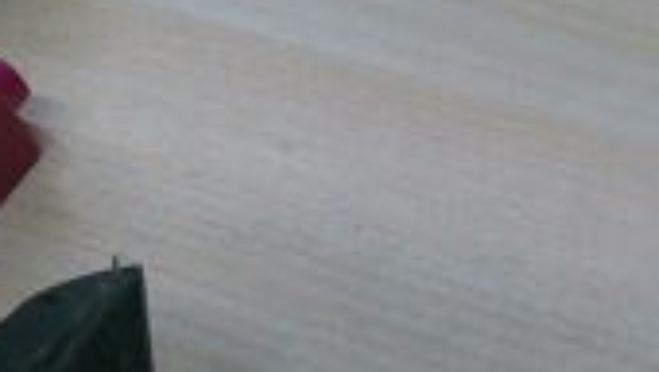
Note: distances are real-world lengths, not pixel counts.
Going straight from the point at (56, 164) to the point at (366, 164) covers 4 cm.
Measured in 3D, the distance from the point at (315, 218) to the point at (315, 114) is 2 cm.
Along the camera's viewing axis, the point at (521, 25) is 13 cm out.
Looking through the camera, the point at (366, 164) is about 12 cm away.
The point at (587, 32) sits 13 cm from the camera.
